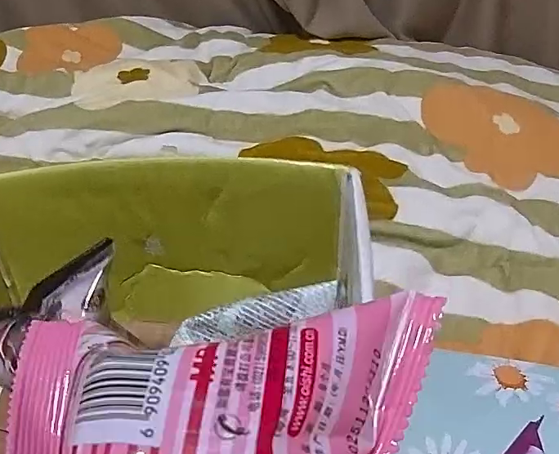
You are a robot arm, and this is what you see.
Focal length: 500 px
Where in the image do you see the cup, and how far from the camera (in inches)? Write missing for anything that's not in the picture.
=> missing
